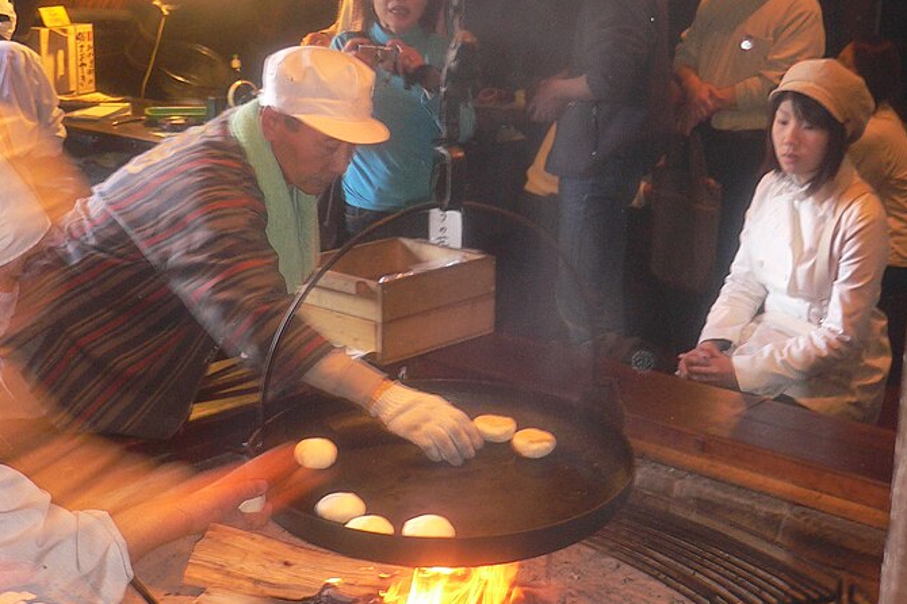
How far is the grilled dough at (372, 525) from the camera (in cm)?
213.5
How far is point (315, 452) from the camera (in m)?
2.44
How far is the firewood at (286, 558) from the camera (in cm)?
248.0
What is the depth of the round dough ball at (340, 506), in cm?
221.7
